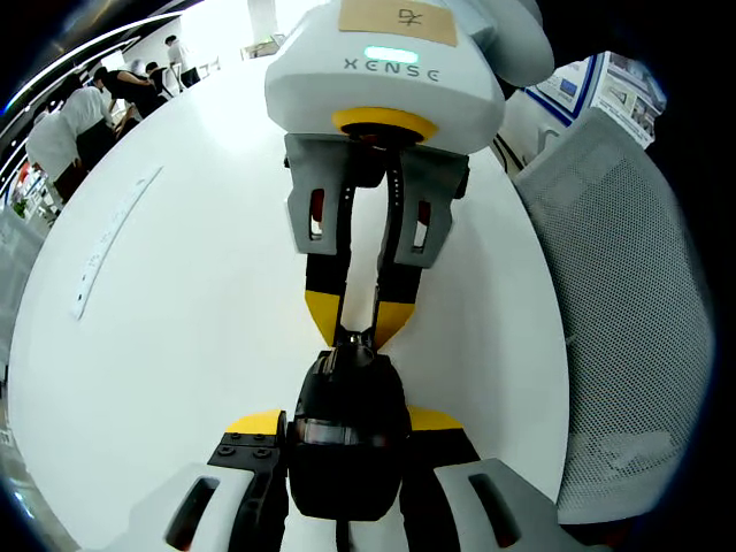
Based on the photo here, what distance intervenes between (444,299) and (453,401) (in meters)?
0.080

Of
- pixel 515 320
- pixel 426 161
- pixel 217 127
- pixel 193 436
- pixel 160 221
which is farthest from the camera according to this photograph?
pixel 217 127

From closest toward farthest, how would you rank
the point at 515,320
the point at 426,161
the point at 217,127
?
1. the point at 426,161
2. the point at 515,320
3. the point at 217,127

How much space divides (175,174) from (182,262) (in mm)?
233

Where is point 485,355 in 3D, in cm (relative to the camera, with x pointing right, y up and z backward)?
(9.9, -4.9, -16.3)

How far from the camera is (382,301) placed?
139mm

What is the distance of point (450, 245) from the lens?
208 mm

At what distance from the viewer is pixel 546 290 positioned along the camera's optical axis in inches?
7.33

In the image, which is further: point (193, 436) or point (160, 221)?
point (160, 221)

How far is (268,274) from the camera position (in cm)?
19.8

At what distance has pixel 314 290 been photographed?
144 millimetres

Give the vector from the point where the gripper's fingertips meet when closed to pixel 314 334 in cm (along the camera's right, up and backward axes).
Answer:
(-3.4, 2.7, -5.9)

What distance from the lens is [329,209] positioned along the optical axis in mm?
122

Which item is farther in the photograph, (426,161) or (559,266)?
(559,266)

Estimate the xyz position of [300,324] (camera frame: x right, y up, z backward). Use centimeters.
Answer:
(-4.2, -2.5, -17.8)

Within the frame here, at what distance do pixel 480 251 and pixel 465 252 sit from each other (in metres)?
0.017

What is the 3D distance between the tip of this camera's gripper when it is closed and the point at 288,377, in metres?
0.069

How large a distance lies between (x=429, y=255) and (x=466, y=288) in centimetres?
8.6

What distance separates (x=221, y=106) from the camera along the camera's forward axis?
0.456 metres

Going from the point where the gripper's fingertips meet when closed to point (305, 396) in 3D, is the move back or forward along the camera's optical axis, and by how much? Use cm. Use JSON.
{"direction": "back", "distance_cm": 2.8}

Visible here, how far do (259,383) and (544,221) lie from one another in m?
0.340

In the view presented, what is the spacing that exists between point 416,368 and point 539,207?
255 millimetres

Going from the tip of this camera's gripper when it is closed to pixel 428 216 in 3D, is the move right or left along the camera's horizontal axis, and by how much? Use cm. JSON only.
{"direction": "right", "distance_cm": 3.2}

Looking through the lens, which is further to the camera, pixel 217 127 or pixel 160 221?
pixel 217 127

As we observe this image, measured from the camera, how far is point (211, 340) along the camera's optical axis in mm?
172

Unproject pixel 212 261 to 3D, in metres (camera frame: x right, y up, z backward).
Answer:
(-0.141, 0.029, -0.207)

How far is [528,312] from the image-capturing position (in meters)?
0.177
